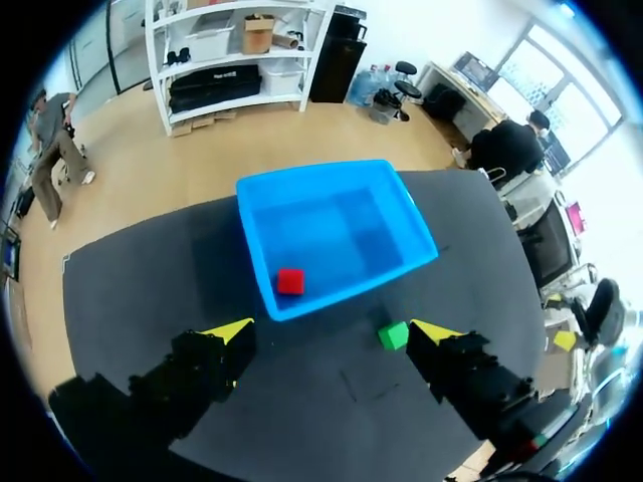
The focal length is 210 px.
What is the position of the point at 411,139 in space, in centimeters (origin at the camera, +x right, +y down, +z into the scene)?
(75.7, -100.6, 171.1)

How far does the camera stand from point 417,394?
0.812ft

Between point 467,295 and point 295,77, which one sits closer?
point 467,295

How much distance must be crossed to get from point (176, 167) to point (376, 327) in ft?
4.665

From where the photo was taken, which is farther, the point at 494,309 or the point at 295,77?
the point at 295,77

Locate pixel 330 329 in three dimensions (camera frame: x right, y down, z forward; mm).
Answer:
(-1, 109, 260)

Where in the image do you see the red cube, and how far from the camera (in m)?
[290, 281], 0.236 m

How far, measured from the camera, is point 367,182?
0.333 metres

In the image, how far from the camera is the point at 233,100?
1.143m

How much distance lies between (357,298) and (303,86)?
1.647 metres

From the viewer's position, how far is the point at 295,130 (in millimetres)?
1353

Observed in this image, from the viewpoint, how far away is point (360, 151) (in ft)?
4.693

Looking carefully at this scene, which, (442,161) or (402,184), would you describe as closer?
(402,184)

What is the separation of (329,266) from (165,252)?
9.55 inches

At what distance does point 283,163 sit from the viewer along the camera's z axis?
1212 millimetres

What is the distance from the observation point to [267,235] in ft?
0.914

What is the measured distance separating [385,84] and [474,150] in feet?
3.342

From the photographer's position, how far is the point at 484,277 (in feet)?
1.219
